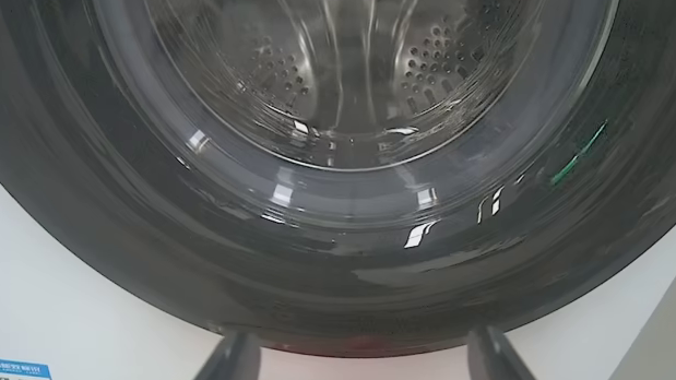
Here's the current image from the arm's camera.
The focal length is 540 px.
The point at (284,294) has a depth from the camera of 0.401 m.
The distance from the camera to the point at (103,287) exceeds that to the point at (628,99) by 0.062 m.
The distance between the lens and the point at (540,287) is 0.380 m.
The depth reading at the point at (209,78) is 0.390 m.
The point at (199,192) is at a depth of 0.394 m.
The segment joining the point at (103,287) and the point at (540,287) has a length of 0.337 m.
